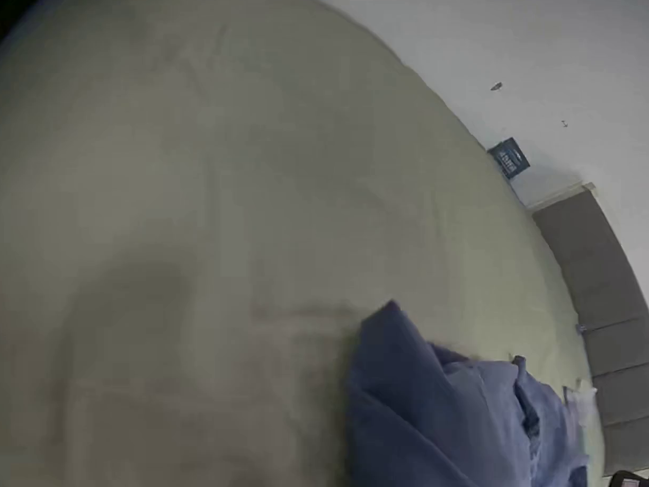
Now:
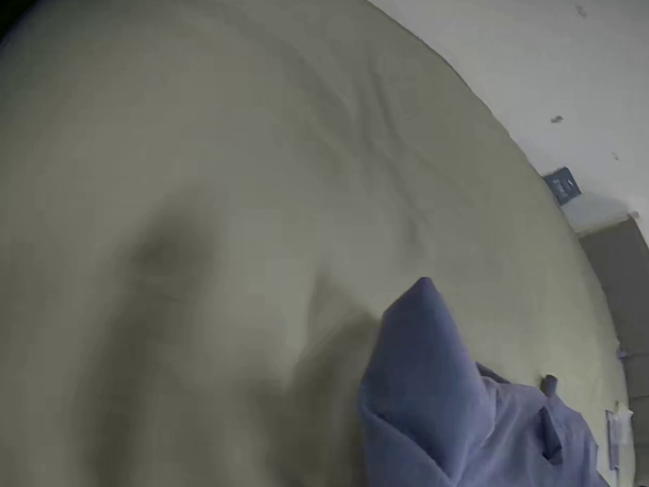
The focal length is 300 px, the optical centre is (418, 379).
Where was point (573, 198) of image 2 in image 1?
[522, 171]
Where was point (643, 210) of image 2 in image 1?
[599, 181]
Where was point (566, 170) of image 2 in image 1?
[512, 141]
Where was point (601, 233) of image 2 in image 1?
[554, 207]
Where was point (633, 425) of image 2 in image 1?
[599, 404]
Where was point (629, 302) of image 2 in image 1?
[587, 275]
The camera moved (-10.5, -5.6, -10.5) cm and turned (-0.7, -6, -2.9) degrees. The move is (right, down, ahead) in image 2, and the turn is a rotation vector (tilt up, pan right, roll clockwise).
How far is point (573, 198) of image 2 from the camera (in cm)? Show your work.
Match in image 1: (522, 171)
Lens distortion: too large to triangulate
Depth ≈ 105.1 cm
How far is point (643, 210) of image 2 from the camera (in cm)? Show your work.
Match in image 1: (599, 181)
Lens distortion: too large to triangulate
Depth ≈ 101.8 cm
